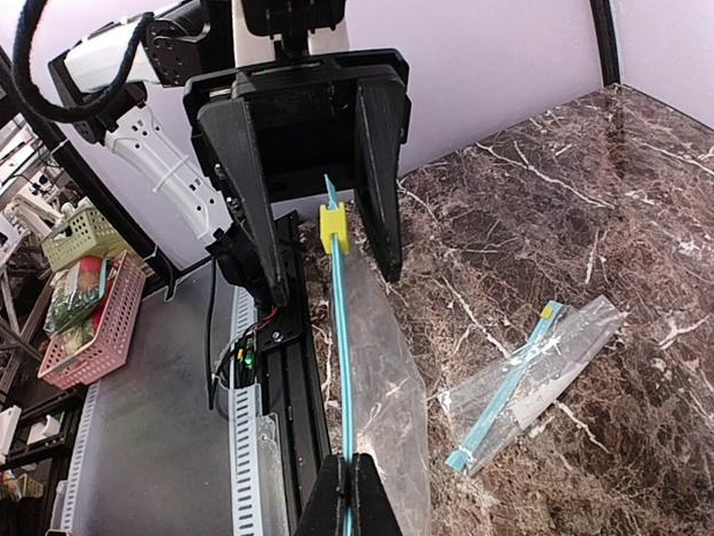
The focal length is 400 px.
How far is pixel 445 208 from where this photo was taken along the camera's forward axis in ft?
1.863

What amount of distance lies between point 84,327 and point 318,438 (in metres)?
0.561

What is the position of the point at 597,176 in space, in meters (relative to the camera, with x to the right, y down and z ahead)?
(0.342, -0.130, 0.481)

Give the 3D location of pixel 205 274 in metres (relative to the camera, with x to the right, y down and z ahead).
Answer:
(-0.291, 0.012, 0.723)

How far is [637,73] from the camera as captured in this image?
579 millimetres

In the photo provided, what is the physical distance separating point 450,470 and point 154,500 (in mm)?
372

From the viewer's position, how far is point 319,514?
6.5 cm

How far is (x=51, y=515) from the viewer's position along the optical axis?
43.4 centimetres

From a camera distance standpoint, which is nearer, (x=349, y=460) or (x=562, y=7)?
(x=349, y=460)

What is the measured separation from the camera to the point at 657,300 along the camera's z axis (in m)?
0.327

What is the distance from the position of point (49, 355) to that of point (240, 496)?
0.581 m

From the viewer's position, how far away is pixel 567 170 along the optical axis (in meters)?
0.513

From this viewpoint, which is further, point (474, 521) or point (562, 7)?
point (562, 7)

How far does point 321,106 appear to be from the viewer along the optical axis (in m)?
0.155

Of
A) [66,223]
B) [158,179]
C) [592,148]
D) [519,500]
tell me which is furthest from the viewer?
[66,223]

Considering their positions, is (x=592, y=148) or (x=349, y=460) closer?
(x=349, y=460)

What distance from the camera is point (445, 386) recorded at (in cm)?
37.8

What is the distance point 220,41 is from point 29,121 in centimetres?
55.6

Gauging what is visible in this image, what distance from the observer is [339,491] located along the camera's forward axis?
74mm

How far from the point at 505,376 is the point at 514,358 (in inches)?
0.79

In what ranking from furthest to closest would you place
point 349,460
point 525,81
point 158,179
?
point 525,81 → point 158,179 → point 349,460

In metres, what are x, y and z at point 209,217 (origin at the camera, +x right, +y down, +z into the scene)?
(-0.176, -0.060, 0.449)

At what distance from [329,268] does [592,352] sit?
375 millimetres
